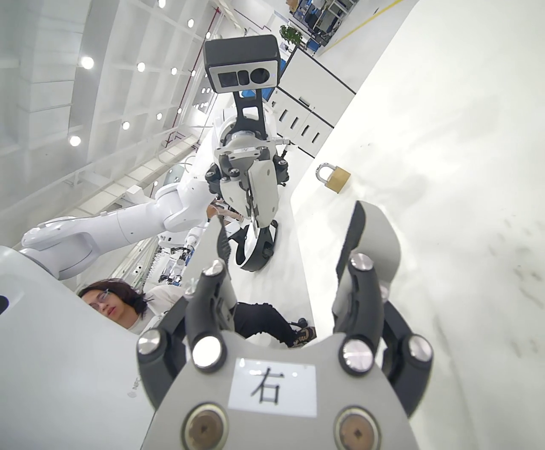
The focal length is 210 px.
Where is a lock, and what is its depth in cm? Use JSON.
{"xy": [333, 177], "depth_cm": 39.4}
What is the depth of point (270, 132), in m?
0.290
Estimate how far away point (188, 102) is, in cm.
592.2
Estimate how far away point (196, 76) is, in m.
5.648
